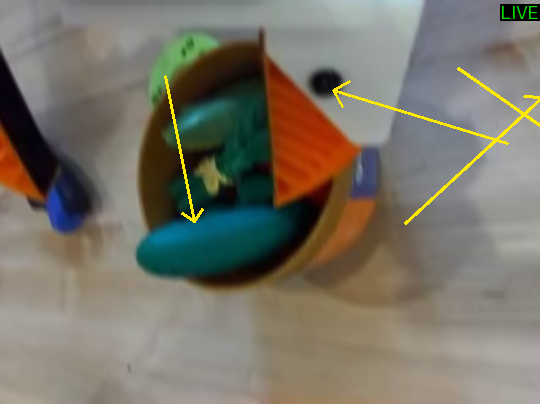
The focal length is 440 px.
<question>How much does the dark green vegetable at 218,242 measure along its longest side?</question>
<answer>9.3 cm.</answer>
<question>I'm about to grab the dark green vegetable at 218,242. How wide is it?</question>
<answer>3.5 cm.</answer>
